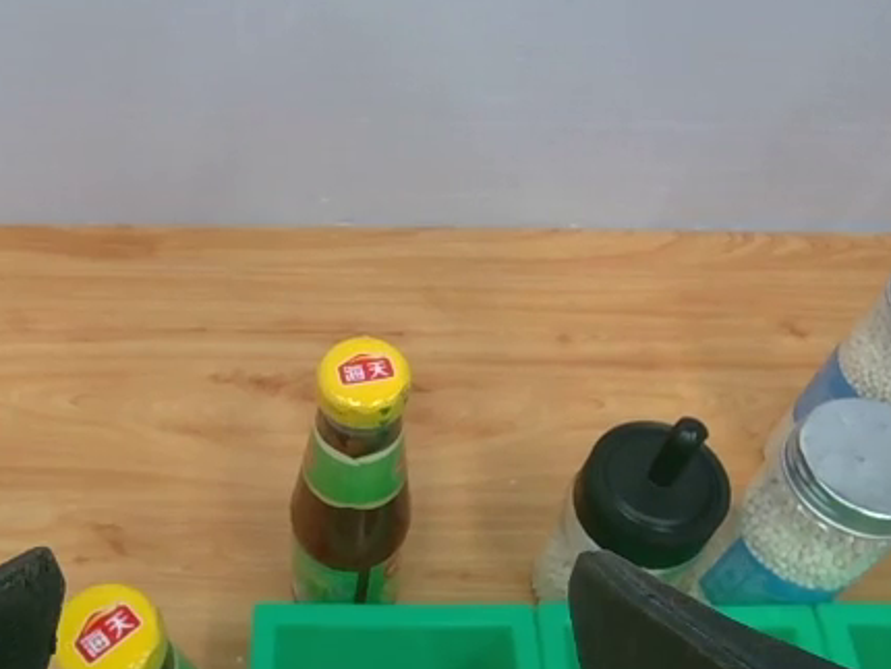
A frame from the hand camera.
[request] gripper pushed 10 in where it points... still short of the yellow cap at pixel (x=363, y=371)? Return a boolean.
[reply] False
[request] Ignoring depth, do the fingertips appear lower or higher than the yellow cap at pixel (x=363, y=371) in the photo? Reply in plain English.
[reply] The fingertips are lower in the photo.
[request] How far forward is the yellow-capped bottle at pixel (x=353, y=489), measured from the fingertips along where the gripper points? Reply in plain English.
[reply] About 5.0 in, forward only.
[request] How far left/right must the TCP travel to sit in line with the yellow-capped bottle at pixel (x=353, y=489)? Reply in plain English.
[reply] 0.5 in to the right.
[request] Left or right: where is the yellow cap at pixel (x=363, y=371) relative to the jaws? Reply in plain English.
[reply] Pretty sure it's right.
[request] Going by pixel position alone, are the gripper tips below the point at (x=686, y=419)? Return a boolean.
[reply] True.
